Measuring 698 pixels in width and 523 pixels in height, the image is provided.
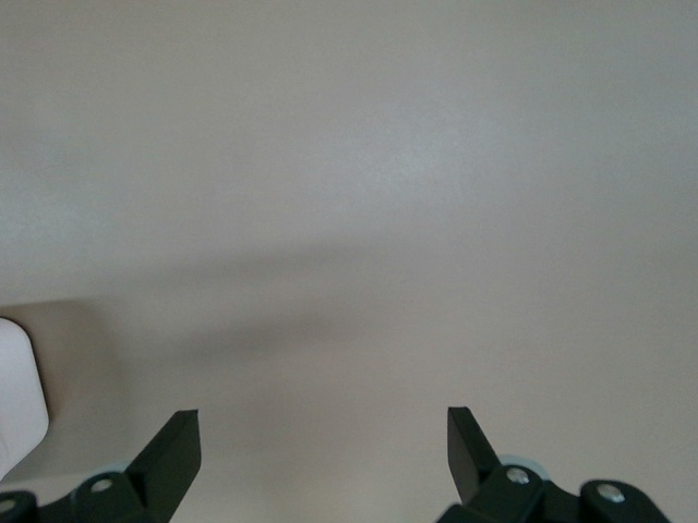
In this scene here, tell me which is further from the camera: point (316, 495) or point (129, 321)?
point (316, 495)

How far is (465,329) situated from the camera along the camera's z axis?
1.945 ft

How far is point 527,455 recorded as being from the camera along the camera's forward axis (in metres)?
0.62

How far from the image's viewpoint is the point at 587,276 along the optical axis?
0.58m

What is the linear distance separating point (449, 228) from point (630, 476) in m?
0.47

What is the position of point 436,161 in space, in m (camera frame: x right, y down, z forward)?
(0.113, -0.135, 0.560)

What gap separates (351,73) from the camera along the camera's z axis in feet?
1.79

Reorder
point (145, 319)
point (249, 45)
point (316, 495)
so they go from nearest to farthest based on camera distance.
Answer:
point (249, 45), point (145, 319), point (316, 495)

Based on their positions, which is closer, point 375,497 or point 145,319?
point 145,319

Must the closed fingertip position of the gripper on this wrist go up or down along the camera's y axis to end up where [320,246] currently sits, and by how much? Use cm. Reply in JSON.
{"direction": "up", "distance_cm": 8.2}

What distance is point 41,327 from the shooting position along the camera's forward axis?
1.928ft

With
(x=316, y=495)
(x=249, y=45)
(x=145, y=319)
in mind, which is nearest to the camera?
(x=249, y=45)

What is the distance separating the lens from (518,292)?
23.06 inches

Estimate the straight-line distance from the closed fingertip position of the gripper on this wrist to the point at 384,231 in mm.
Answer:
425

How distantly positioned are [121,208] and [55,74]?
0.617ft

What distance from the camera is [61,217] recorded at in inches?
22.33

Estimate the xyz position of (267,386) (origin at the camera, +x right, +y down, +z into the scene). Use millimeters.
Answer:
(-120, 176, 603)

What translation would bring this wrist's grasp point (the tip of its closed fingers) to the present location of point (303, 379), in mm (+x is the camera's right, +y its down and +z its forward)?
(-57, 106, 438)

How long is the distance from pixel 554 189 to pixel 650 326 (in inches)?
9.61

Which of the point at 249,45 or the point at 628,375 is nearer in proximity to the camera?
the point at 249,45

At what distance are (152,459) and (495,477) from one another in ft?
0.30

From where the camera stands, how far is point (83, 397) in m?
0.60

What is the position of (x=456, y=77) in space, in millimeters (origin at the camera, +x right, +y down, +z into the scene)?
(136, -241, 546)

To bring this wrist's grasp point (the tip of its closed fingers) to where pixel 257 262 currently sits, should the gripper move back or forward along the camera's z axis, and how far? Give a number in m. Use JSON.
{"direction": "forward", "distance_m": 0.414}

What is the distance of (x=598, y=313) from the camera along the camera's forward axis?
590 millimetres

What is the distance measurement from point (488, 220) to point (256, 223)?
1.027 ft

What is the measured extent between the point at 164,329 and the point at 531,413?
21.28 inches
